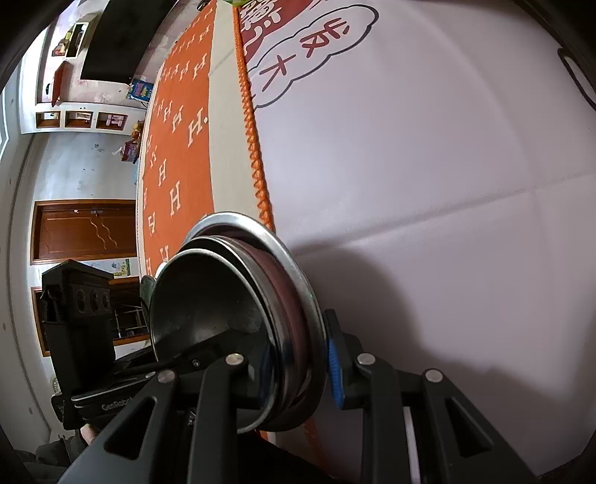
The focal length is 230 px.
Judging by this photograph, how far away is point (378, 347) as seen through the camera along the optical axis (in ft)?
0.406

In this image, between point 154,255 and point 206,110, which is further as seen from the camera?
point 154,255

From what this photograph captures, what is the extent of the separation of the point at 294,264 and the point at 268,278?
1.6 centimetres

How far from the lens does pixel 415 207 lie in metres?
0.106

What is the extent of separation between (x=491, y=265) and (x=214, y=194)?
0.244 metres

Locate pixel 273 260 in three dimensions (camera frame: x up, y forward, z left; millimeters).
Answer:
(-2, 111, 13)

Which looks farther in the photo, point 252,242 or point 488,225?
point 252,242

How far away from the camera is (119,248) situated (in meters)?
2.623

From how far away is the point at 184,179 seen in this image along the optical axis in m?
0.281

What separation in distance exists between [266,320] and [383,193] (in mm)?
90

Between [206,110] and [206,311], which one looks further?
[206,110]

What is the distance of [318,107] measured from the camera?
0.139m

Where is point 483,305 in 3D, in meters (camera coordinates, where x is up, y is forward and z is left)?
(-0.025, 0.085, -0.092)

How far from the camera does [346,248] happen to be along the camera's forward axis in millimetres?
134

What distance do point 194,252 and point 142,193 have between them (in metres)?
0.542

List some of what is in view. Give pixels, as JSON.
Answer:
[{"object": "wooden door", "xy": [86, 231]}]

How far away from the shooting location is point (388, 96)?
0.106 meters

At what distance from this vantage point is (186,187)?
276 mm
